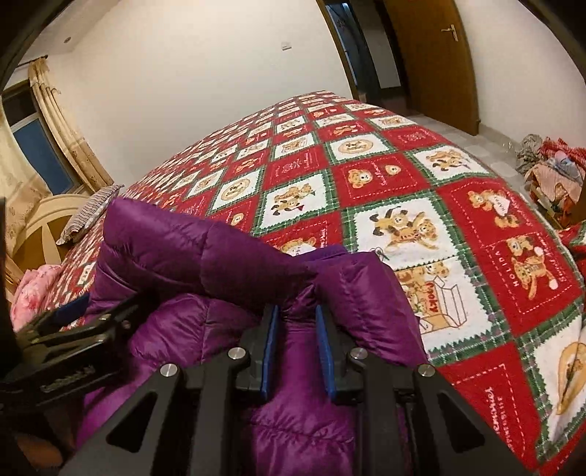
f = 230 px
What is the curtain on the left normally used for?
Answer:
Covering a window
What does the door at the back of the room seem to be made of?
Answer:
It seems to be made of wood.
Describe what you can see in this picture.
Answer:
A black gripper is in front of a crumpled purple garment on a bed. The bed has a red, white and green patchwork-style cover printed with cartoon animals. Behind it are pale walls, a curtain on the left and a wooden door at the back.
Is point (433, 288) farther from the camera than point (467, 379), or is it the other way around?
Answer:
point (433, 288)
